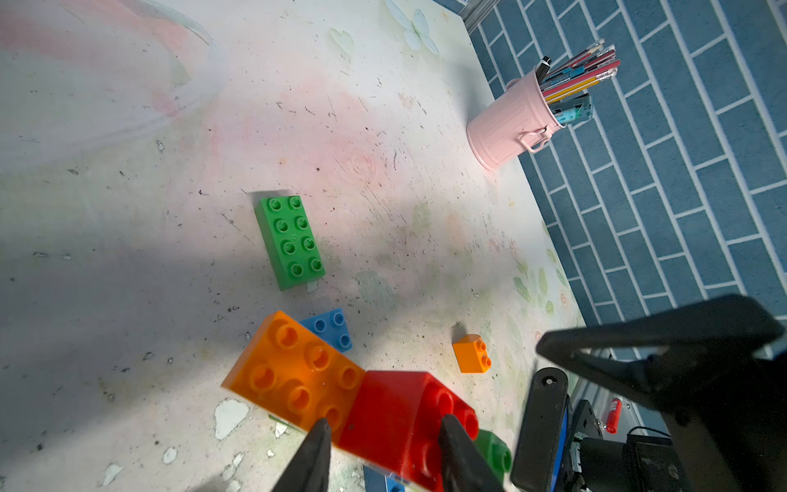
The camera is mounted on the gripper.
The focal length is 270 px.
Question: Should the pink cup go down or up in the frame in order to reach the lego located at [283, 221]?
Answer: down

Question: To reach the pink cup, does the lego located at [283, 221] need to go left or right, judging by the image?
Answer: right

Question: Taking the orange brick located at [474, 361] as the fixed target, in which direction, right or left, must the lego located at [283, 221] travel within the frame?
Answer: right

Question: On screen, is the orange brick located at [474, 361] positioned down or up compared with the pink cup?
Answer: down

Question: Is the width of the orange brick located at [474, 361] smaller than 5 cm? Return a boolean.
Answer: true

